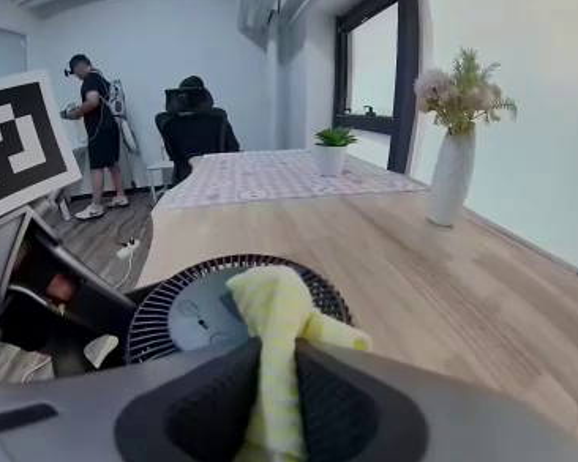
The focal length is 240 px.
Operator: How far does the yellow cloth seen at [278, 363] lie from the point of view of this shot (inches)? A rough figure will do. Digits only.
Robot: 4
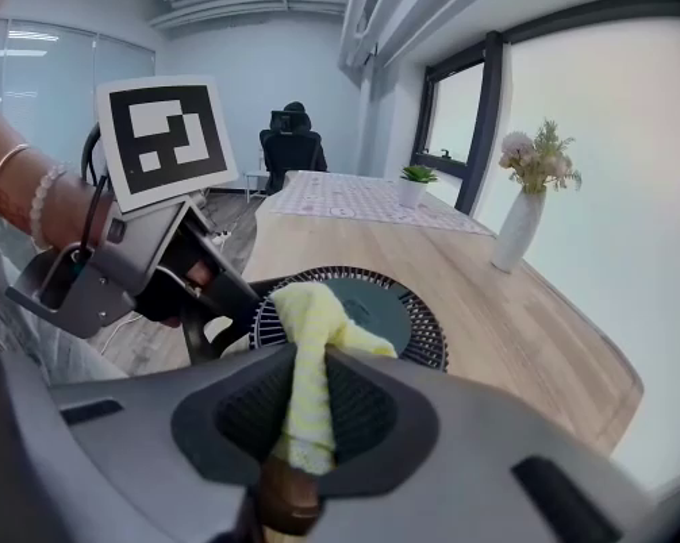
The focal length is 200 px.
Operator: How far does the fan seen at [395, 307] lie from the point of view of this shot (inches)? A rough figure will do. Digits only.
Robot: 6
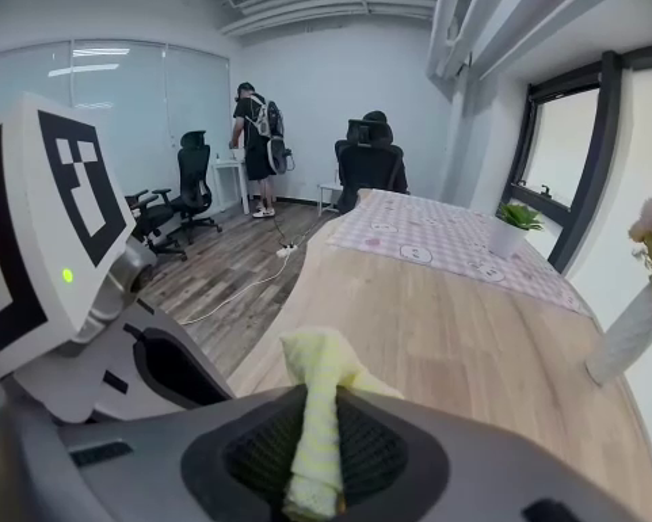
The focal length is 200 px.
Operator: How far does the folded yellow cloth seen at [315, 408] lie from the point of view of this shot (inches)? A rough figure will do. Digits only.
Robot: 3
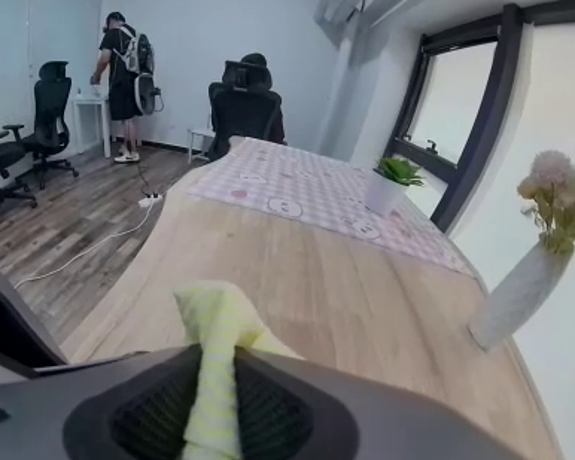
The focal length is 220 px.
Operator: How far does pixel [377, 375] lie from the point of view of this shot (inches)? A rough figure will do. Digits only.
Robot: 9
